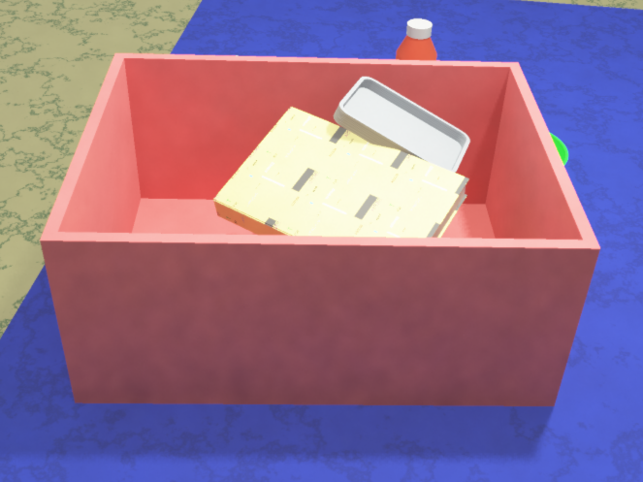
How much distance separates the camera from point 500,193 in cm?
87.3

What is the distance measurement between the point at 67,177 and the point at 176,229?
9.24 inches

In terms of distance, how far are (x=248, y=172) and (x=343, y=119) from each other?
0.096 meters

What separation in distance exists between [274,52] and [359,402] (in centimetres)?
67.2

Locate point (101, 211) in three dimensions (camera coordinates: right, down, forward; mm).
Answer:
(-192, -25, 744)

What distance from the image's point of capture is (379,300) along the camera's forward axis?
640mm

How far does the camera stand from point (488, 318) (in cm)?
65.4

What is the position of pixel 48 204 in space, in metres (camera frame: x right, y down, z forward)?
(-0.807, -0.109, 2.521)

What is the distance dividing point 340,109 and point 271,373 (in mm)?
239

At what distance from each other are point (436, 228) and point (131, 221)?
344 mm

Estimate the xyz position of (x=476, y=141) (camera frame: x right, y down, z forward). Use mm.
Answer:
(163, -105, 894)

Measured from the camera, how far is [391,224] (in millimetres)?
702

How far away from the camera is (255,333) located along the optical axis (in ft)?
2.163

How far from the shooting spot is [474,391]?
0.704 meters

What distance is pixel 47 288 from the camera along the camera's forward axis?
81.6cm

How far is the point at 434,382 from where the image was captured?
2.287 feet

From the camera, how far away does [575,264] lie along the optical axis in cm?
62.2

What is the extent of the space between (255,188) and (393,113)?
6.40 inches
